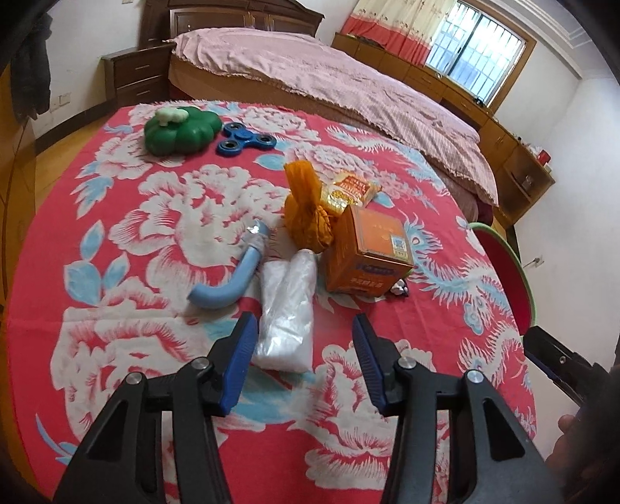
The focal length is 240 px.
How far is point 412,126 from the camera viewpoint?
27.49 inches

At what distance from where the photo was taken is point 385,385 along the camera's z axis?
71mm

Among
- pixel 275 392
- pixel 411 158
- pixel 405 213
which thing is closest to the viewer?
pixel 275 392

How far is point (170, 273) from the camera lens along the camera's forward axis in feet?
0.470

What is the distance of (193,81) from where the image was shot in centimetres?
95.1

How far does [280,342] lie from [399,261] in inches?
3.38

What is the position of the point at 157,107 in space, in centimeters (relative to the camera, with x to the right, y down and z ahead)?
(-23.3, -23.0, 26.0)

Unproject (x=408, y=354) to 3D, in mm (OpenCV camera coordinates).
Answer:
(77, 75, 160)

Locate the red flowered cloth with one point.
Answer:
(163, 217)

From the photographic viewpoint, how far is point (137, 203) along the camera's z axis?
0.164 m

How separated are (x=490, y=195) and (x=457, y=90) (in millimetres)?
2535

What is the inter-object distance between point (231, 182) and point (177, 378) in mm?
182

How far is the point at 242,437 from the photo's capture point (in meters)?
0.102

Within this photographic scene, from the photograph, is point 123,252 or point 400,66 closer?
point 123,252

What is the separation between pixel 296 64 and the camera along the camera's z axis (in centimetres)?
84.7

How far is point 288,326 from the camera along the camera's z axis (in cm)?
12.0

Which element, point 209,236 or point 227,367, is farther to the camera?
point 209,236

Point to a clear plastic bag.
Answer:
(287, 310)

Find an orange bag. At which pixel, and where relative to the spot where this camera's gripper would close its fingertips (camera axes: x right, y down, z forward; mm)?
[306,217], offset (0, -62, 35)

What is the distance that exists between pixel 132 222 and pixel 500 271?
61.7cm
